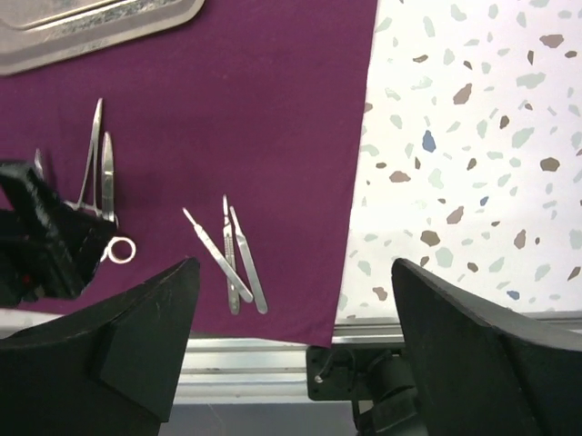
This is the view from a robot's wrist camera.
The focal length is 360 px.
Which sits closer to the camera, the surface at <58, 383> or the surface at <225, 372>, in this frame?

surface at <58, 383>

Tell me how far into the scene the surface at <231, 315> sits, measured from the camera. Give it in cm. No need to be exact. Leave out the unit.

41

So how far away from us is the surface at <497, 404> in this picture? Give it in cm. No need to be exact. Leave out the unit.

7

dist the surface at <259, 401> to the surface at <231, 315>? Give it in cm. No need to be exact. Leave out the unit.

12

